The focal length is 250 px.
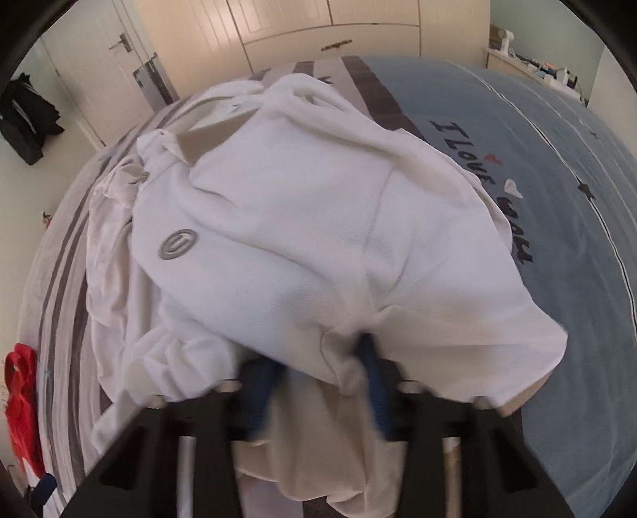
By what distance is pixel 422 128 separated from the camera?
0.229 meters

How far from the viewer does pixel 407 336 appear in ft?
0.386

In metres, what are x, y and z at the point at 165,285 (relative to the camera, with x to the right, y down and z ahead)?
(-0.089, 0.008, 0.124)

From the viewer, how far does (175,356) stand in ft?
0.385

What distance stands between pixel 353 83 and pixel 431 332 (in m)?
0.393

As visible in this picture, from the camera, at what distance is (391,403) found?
0.243 feet

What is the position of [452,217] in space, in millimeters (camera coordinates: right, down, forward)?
(84, -34, 132)

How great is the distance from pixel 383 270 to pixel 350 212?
0.037m

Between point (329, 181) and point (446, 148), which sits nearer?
point (329, 181)

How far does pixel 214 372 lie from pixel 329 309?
0.067 meters

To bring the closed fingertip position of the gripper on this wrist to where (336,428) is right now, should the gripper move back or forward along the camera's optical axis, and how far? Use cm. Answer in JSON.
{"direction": "back", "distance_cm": 2.5}

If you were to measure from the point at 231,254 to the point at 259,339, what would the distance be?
47 mm

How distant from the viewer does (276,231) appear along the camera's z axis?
0.407 feet

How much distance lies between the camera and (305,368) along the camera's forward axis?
10.8 cm

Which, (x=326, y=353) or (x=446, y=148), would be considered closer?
(x=326, y=353)

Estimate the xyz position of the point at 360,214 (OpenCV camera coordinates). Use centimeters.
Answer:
(2.4, -3.2, 13.2)

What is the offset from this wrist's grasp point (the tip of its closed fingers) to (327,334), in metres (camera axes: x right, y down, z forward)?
(0.004, -0.007, -0.015)

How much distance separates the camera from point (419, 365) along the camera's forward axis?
11.7 centimetres

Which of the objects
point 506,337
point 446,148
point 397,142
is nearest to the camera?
point 506,337

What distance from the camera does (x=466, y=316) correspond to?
0.116 metres

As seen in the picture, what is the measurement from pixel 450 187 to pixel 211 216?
155 millimetres

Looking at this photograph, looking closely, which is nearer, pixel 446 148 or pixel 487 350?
pixel 487 350

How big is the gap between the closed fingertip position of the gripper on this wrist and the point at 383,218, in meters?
0.076

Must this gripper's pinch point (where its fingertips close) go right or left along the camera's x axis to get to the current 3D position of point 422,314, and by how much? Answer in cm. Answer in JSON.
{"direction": "right", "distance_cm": 5.5}

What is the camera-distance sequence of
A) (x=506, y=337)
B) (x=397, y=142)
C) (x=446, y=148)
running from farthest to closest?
(x=446, y=148)
(x=397, y=142)
(x=506, y=337)

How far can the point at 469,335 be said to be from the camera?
0.369 feet

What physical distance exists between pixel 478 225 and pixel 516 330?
0.071 m
